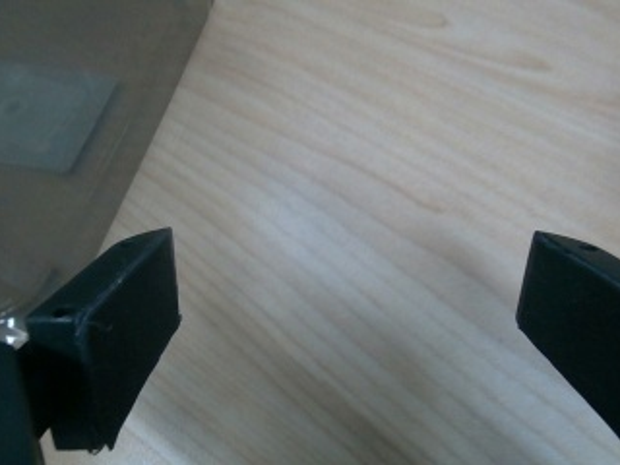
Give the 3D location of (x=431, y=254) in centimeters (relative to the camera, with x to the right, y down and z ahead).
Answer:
(4.2, 0.8, 14.6)

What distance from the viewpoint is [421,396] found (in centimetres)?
12.5

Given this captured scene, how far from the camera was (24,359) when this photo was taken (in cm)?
6.0

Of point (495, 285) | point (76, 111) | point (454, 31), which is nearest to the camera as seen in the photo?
point (495, 285)

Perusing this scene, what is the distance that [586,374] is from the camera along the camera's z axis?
0.074m

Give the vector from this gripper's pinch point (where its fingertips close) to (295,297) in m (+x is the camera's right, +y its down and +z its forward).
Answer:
(-0.012, 0.015, 0.026)

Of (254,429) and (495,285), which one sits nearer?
(254,429)

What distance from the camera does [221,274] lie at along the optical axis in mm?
142

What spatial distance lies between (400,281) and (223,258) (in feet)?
0.198

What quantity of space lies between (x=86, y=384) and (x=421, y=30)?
0.659 ft

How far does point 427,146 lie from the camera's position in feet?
0.549

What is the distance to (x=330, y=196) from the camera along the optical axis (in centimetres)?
15.6

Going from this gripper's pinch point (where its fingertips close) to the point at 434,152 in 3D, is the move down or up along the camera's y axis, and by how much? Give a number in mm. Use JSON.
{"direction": "up", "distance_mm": 38}

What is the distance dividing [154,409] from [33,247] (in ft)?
0.237

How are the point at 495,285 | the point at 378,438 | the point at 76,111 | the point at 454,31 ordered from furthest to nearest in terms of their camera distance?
1. the point at 454,31
2. the point at 76,111
3. the point at 495,285
4. the point at 378,438

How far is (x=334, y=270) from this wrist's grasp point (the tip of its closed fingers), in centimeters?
3.1

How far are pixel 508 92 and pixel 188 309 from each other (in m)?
0.157

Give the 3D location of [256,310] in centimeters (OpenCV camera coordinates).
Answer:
(-1.7, 2.5, 13.6)

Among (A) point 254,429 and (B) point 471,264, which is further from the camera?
(B) point 471,264

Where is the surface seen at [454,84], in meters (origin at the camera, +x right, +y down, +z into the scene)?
(0.063, -0.064, 0.183)

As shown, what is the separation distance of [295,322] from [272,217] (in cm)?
3.9

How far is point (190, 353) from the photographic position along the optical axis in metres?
0.130

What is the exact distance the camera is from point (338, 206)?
15.4cm

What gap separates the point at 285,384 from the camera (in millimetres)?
126

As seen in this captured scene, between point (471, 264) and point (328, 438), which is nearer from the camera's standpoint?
point (328, 438)

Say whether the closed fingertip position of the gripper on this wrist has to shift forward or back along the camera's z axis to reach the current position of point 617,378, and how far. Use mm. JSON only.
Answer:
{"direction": "back", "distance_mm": 45}

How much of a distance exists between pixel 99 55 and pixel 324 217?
13.2 centimetres
